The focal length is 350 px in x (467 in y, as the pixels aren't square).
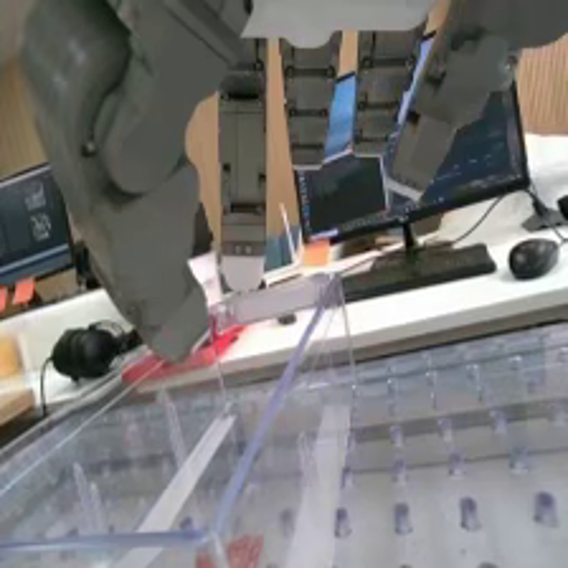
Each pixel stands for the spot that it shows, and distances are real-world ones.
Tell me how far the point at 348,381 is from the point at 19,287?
1.659m

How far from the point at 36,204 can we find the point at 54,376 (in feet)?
2.325

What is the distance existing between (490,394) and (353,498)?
94 mm

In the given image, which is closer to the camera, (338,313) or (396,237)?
(338,313)

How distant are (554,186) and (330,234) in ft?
1.746

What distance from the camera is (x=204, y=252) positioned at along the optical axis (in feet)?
4.082

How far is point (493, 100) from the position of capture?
2.546 ft

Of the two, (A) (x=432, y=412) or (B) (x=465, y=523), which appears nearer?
(B) (x=465, y=523)

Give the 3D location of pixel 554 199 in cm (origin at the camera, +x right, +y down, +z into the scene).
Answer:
(63.4, -15.1, 82.1)

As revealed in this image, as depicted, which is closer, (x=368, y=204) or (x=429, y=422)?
(x=429, y=422)

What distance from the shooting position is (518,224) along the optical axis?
912 mm

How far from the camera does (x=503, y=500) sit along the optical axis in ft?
0.419

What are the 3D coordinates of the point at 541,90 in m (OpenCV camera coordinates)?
(1.474, -0.846, 2.003)

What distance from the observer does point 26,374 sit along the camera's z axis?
3.615 feet

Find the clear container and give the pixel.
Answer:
[272,417]

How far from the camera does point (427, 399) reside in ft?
0.668

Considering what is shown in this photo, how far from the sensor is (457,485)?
0.140 metres

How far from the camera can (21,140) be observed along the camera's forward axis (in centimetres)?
265.7
